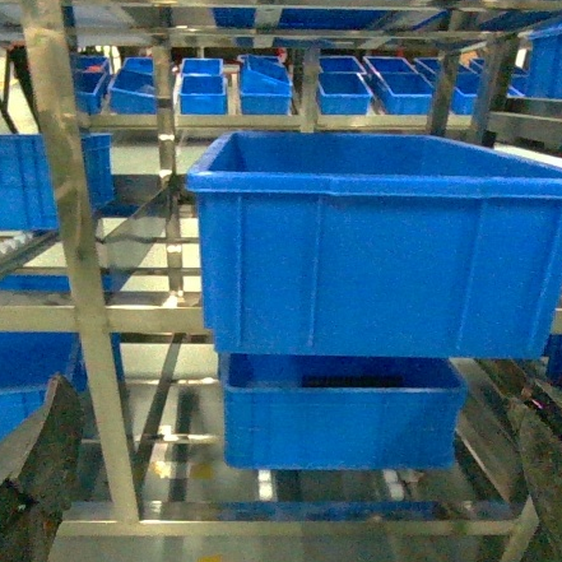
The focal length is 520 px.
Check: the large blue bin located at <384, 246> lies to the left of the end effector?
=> No
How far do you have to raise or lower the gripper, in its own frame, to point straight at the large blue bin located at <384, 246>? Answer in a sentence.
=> The gripper's vertical error to the large blue bin located at <384, 246>, expressed in its own frame, is 12.1 cm down.
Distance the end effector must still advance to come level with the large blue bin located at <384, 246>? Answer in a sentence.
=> The along-axis distance from the fingertips to the large blue bin located at <384, 246> works out to 32.1 cm.
